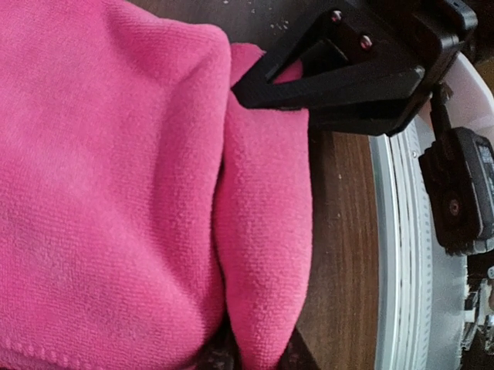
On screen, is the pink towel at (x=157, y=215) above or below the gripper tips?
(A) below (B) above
B
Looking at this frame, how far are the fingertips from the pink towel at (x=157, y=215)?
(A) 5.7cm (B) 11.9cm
A
